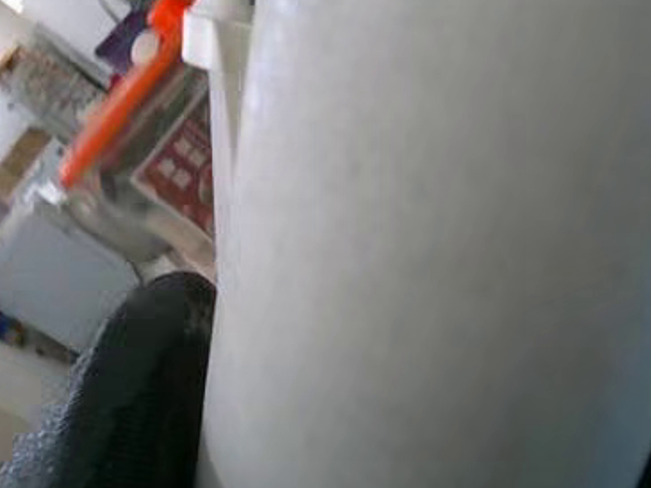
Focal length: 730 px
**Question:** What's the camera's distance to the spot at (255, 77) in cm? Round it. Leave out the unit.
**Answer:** 6

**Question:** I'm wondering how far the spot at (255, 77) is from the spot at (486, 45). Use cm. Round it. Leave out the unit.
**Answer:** 2

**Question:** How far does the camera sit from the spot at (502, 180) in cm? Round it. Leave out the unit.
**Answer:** 5

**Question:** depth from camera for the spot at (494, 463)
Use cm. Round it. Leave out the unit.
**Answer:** 6

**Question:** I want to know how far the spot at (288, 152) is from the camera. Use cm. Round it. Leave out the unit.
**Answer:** 6

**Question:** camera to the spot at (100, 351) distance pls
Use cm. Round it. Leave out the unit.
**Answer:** 7

